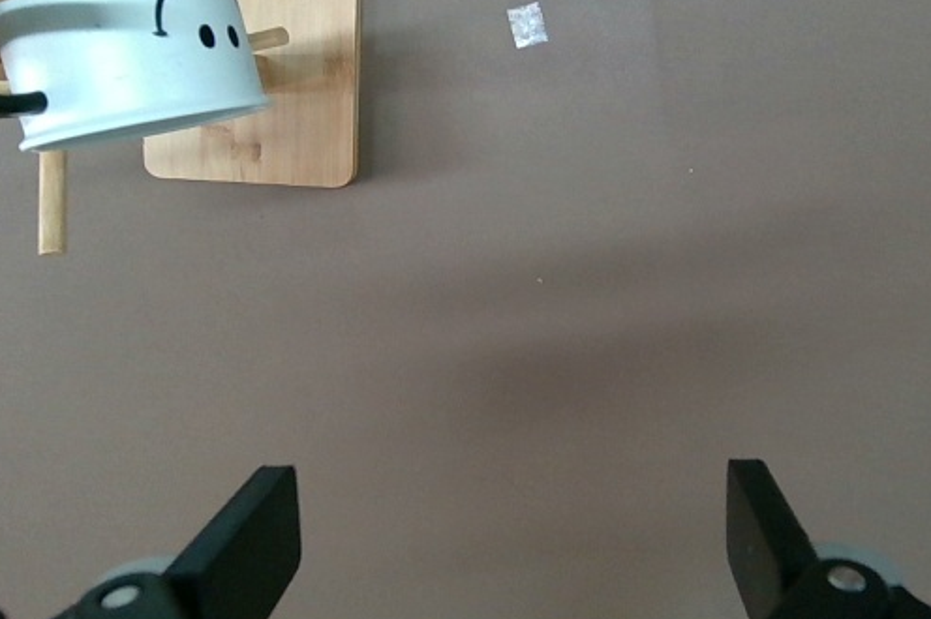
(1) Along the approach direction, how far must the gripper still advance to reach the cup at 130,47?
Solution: The forward distance from the fingertips along the tool axis to the cup at 130,47 is 112 millimeters.
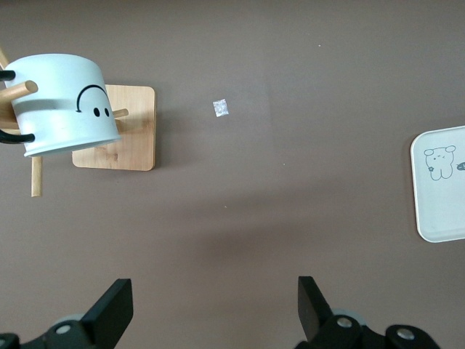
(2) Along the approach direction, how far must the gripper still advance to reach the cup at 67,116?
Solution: The forward distance from the fingertips along the tool axis to the cup at 67,116 is 112 millimeters.
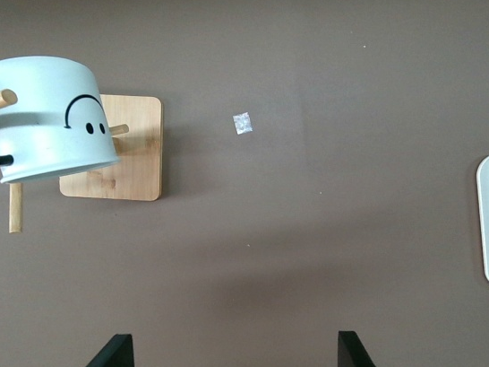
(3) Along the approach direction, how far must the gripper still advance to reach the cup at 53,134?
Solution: The forward distance from the fingertips along the tool axis to the cup at 53,134 is 112 millimeters.
